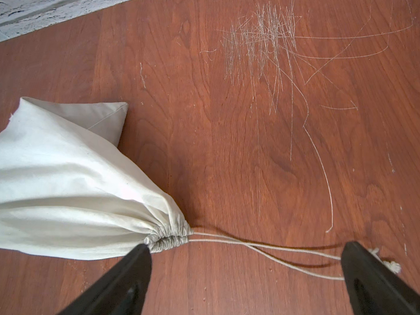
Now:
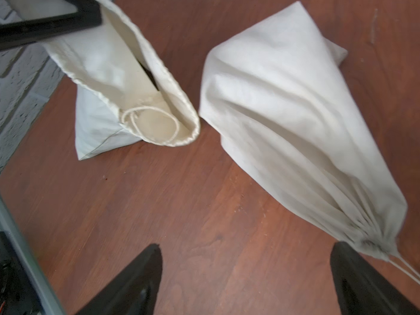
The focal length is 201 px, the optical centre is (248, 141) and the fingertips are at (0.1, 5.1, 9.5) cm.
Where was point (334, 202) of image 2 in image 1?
[121, 229]
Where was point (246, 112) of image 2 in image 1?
[13, 205]
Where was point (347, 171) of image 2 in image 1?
[130, 198]
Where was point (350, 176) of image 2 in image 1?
[133, 200]
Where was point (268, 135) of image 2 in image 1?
[37, 213]
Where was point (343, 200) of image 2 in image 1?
[128, 222]
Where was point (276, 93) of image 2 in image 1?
[36, 173]
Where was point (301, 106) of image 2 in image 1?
[64, 172]
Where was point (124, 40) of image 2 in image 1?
out of view
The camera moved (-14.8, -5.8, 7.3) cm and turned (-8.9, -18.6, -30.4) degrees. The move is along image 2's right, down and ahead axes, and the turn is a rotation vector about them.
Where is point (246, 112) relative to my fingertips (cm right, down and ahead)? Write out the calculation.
Same point in image 1: (13, 205)
Lens distortion: small
Corrected for the turn = (13, 205) rotated by (8.9, 18.6, 30.4) degrees = (132, 80)
Parallax in x = 132 - 246 = -114 px
Pixels from centre = 132 - 248 = -116 px
Depth = (focal length × move right - pixels from centre × move ahead) / parallax = (201 × (-14.8) - (-116) × 7.3) / (-114) = (-2974.8 - (-846.8)) / (-114) = -2128 / (-114) = 18.7 cm
Right of the camera ≈ -0.2 cm
Down from the camera ≈ -2.4 cm
Offset = (right, down, depth) - fingertips = (-0.2, -2.4, 18.7) - (0.1, 5.1, 9.5) = (-0.3, -7.5, 9.2) cm
Between the fingers? no
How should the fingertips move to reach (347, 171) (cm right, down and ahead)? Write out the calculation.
Same point in image 1: (130, 198)
Lens distortion: small
Corrected for the turn = (130, 198) rotated by (8.9, 18.6, 30.4) degrees = (201, 119)
Parallax in x = 201 - 347 = -146 px
Pixels from centre = 201 - 248 = -47 px
Depth = (focal length × move right - pixels from centre × move ahead) / parallax = (201 × (-14.8) - (-47) × 7.3) / (-146) = (-2974.8 - (-343.1)) / (-146) = -2631.7 / (-146) = 18.0 cm
Right of the camera ≈ 8.9 cm
Down from the camera ≈ 2.5 cm
Offset = (right, down, depth) - fingertips = (8.9, 2.5, 18.0) - (0.1, 5.1, 9.5) = (8.8, -2.6, 8.5) cm
Between the fingers? no
